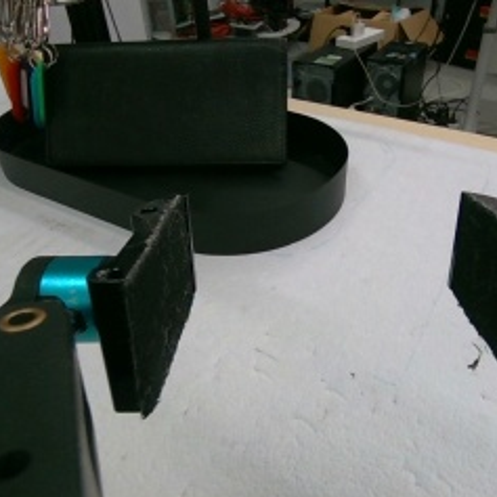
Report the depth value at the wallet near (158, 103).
Looking through the camera, the wallet near (158, 103) is about 34.0 centimeters away.
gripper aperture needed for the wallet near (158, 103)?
The breadth of the wallet near (158, 103) is about 9.0 centimeters.
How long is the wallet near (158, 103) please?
The overall length of the wallet near (158, 103) works out to 18.3 centimeters.
